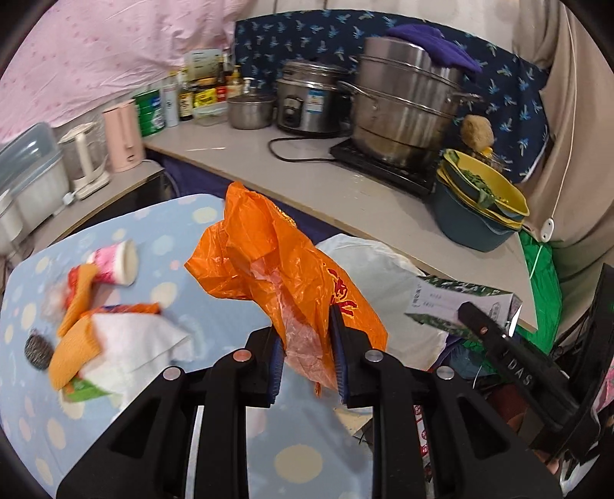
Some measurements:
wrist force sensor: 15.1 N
If I'm looking through this camera, how far away is the spot at pixel [183, 141]?
=> 65.3 centimeters.
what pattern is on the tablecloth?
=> pale polka dots
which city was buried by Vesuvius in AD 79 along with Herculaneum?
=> Pompeii
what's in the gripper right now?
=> a crumpled orange plastic bag
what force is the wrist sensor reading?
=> 15.1 N
distance from camera to the blue spotted cloth @ [165, 238]?
=> 38.0 centimeters.
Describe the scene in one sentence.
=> A black gripper is holding up a crumpled orange bag in a kitchen, with a cluttered table on the left and a counter of pots and appliances behind.
